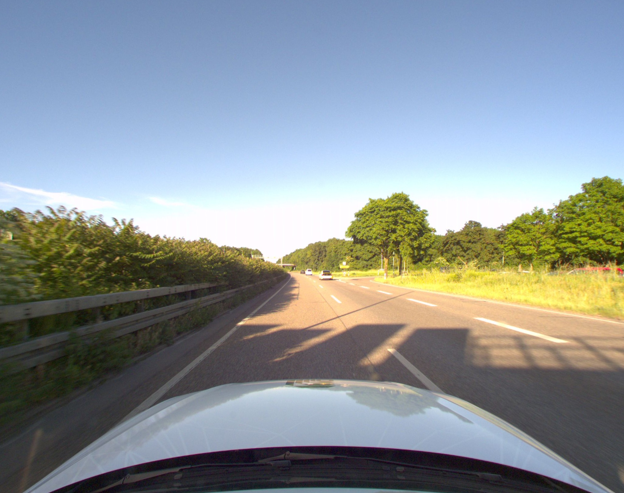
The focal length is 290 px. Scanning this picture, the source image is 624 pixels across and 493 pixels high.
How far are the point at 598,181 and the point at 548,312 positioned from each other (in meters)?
41.1

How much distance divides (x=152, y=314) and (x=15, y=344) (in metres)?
2.82

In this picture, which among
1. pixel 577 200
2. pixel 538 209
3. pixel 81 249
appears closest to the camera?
pixel 81 249

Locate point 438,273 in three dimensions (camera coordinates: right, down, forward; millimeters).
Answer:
(12637, 2688, 29488)

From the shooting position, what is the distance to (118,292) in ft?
17.7

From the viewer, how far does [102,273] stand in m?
5.36

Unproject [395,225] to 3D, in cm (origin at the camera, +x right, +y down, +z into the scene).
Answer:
(1196, -297, 4309)

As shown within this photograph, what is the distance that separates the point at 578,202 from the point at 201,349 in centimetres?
4958

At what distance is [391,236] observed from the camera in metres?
41.6

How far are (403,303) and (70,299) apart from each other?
1170cm

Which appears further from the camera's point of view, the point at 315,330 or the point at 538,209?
the point at 538,209

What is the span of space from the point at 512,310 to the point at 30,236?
44.2 feet

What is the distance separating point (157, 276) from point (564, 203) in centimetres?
5169

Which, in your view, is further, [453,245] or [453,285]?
[453,245]

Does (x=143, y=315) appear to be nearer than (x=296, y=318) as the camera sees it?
Yes

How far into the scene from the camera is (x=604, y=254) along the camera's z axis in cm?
3754

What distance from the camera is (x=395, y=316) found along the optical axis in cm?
938

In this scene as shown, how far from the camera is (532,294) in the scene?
14.5 meters

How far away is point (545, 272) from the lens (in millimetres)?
17678

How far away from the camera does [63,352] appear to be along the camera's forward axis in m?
3.63

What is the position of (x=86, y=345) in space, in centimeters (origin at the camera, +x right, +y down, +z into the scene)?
(-310, 134, 387)

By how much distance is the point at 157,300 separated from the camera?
22.3ft

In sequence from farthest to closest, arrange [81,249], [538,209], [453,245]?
[453,245], [538,209], [81,249]
